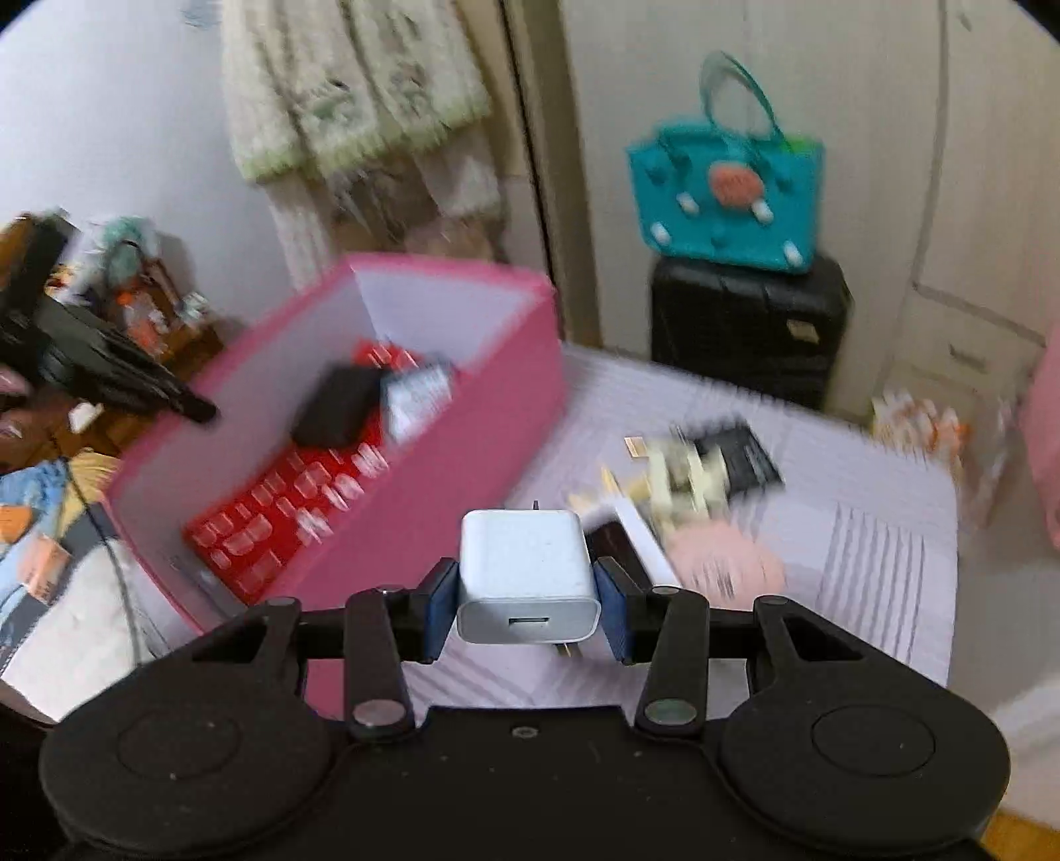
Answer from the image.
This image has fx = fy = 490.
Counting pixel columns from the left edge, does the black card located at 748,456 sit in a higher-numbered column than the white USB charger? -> yes
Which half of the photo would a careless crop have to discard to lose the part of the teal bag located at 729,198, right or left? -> right
